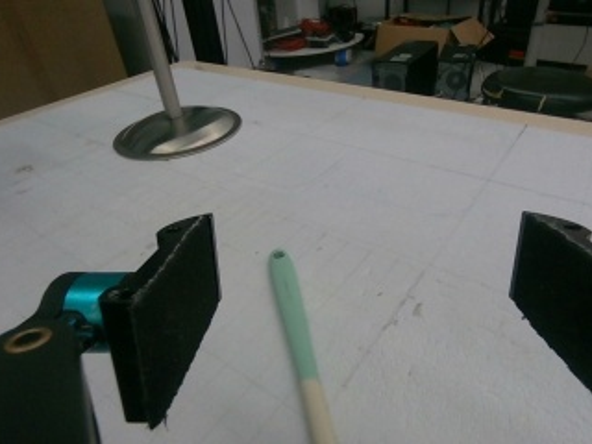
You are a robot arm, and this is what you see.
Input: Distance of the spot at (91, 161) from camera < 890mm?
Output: Yes.
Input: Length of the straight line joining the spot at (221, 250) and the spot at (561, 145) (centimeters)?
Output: 33.2cm.
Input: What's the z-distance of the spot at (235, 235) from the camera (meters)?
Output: 0.308m.
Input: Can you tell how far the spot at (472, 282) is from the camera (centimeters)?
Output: 24.2cm.
